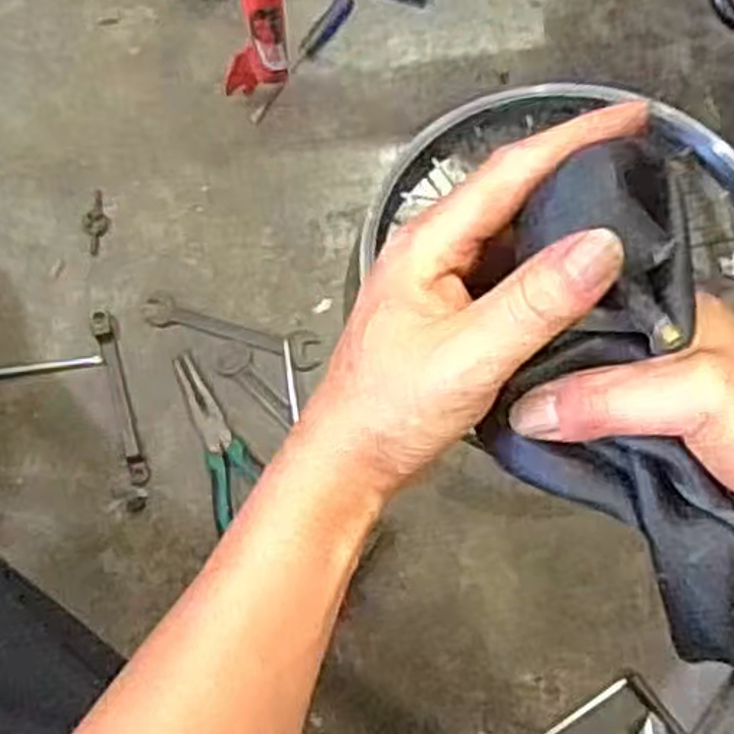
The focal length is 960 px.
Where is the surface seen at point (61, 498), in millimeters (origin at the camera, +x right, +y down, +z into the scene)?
(-247, 106, 767)

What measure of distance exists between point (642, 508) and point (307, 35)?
1.903ft

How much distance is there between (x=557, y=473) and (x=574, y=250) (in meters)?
0.092

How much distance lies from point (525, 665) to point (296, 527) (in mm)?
489

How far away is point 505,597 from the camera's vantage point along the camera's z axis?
0.769m

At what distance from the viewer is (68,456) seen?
77.0 centimetres

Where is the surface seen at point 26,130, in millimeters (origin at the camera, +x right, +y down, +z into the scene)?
(-283, -197, 792)

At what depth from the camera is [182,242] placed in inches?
31.02

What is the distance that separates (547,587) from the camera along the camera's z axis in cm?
77.2

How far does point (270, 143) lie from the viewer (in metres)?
0.799

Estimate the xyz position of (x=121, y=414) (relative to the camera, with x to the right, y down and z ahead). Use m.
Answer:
(-0.198, 0.039, 0.770)

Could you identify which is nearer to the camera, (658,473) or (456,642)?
(658,473)

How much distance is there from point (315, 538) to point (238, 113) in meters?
0.539

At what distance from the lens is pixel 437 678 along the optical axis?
760 millimetres

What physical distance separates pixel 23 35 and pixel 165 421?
34.7 centimetres

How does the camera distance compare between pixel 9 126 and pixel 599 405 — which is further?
pixel 9 126

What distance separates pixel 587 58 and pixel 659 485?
571 millimetres

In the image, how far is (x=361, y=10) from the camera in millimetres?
805

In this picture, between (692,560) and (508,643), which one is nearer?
(692,560)

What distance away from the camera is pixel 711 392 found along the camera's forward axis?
0.315 m

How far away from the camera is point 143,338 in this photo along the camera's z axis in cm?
77.5
